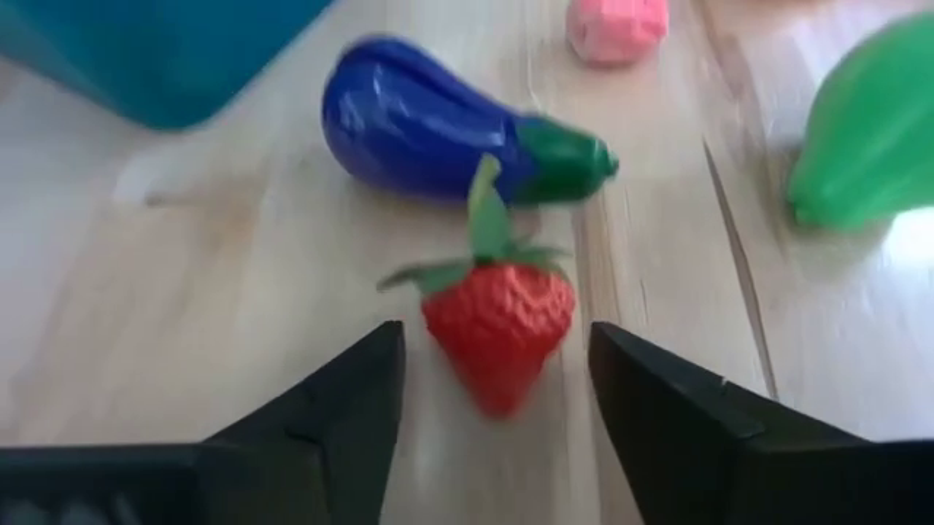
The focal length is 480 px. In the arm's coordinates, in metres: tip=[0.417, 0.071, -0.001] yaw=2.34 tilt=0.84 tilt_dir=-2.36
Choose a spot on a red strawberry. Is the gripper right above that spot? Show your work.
Red strawberry: pixel (498, 324)
Spot straight below the gripper: (510, 341)
Offset right in the picture ~ -0.004 m
Offset up in the picture ~ -0.001 m
Picture right, in the arm's axes = (cos(yaw), sin(yaw)) = (cos(2.34), sin(2.34)) = (-0.696, 0.718)
Picture up, in the arm's axes = (-sin(yaw), cos(yaw)) = (-0.718, -0.696)
Move = offset right * picture right + offset up * picture up = -0.004 * (-0.696, 0.718) + (-0.001) * (-0.718, -0.696) = (0.004, -0.002) m
Target = tip + move = (0.417, 0.071) + (0.004, -0.002) = (0.421, 0.069) m
Distance to move = sqrt(0.004**2 + (-0.002)**2) = 0.004 m
Lined up (within 0.02 m)? 0.004 < 0.02, so yes
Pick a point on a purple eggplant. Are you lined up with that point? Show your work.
Purple eggplant: pixel (423, 134)
Spot straight below the gripper: (510, 341)
Offset right in the picture ~ -0.021 m
Offset up in the picture ~ 0.044 m
Picture right, in the arm's axes = (cos(yaw), sin(yaw)) = (cos(2.34), sin(2.34)) = (-0.696, 0.718)
Picture up, in the arm's axes = (-sin(yaw), cos(yaw)) = (-0.718, -0.696)
Move = offset right * picture right + offset up * picture up = -0.021 * (-0.696, 0.718) + 0.044 * (-0.718, -0.696) = (-0.017, -0.046) m
Target = tip + move = (0.417, 0.071) + (-0.017, -0.046) = (0.400, 0.025) m
Distance to move = sqrt((-0.017)**2 + (-0.046)**2) = 0.049 m
Lined up (within 0.02 m)? 0.049 >= 0.02, so no
